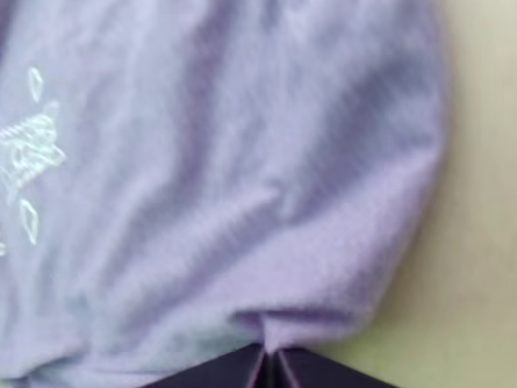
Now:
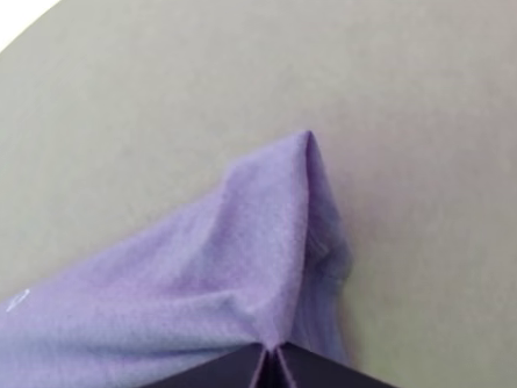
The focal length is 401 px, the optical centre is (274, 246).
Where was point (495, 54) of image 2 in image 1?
out of view
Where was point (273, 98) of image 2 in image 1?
out of view
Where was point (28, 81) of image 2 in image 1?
out of view
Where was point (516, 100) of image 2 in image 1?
out of view
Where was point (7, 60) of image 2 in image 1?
out of view
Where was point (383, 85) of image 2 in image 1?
out of view
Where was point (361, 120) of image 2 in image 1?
out of view
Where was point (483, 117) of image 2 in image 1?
out of view
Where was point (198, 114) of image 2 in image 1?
out of view
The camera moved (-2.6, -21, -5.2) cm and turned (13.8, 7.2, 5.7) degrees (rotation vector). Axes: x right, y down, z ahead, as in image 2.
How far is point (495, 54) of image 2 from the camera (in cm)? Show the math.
In image 1: out of view, so can't triangulate
Depth by eye: about 14.6 cm
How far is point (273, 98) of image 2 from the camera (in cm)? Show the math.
In image 1: out of view, so can't triangulate
Depth by eye: about 17.5 cm
